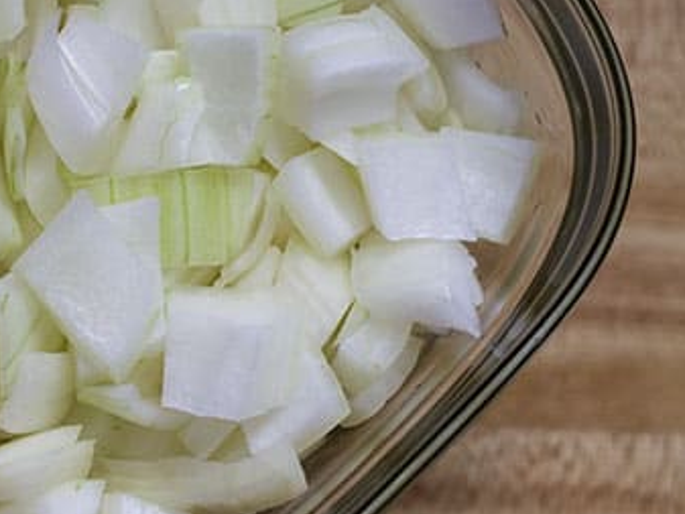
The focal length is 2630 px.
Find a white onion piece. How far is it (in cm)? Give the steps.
Position in the image: (94, 285)
Opposite edges: (55, 216), (133, 362)
Size in pixels = √((133 − 55)² + (362 − 216)²) = 166 px
True size ≈ 2.5 cm
Depth = focal length × true size / size in pixels = 2630 × 2.5 / 166 = 39.6 cm
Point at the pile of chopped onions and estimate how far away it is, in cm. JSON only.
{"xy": [84, 153], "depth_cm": 41.1}
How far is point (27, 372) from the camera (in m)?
0.409
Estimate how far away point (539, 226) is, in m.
0.430
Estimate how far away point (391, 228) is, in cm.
41.3
